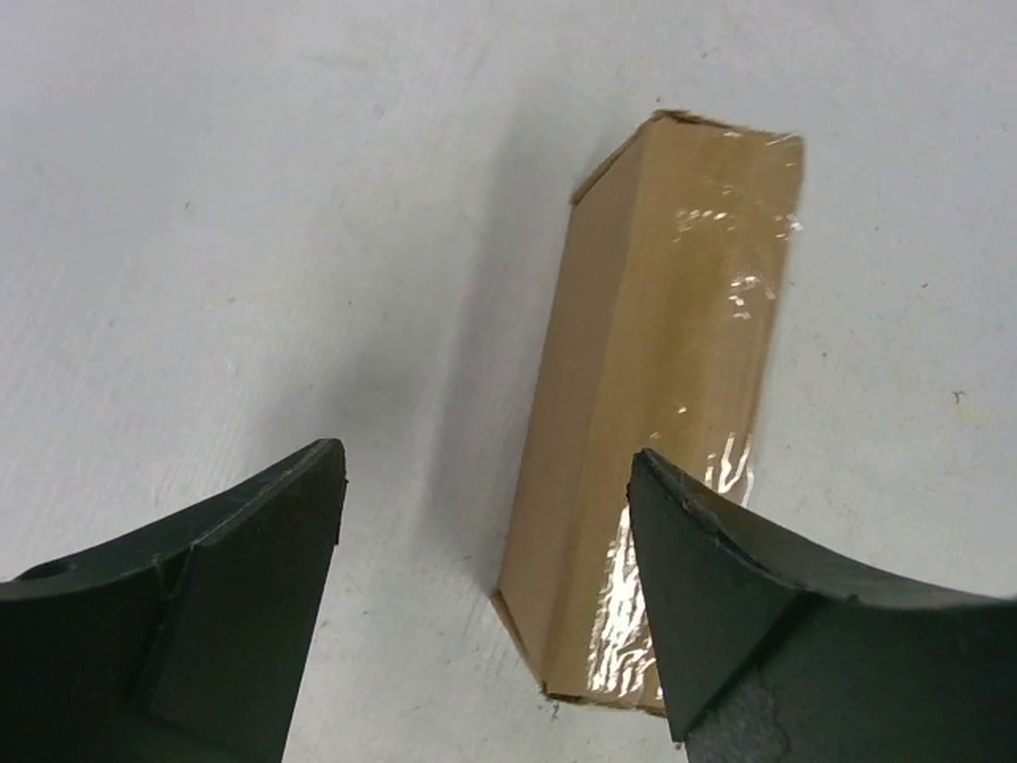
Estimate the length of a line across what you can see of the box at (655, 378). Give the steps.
Real span ≈ 18.4 cm
Edges: (591, 702), (707, 119)
Span in pixels = sqrt((707 - 591)^2 + (702 - 119)^2) = 594 px
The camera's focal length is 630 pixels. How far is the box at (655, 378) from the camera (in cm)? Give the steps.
Distance = focal length * real span / span in pixels = 630 * 18.4 / 594 = 19.5 cm
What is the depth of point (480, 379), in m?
0.273
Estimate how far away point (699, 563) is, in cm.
9.4
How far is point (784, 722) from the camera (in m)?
0.068
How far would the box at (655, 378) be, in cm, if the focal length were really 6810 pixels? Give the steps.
Distance = focal length * real span / span in pixels = 6810 * 18.4 / 594 = 210.9 cm
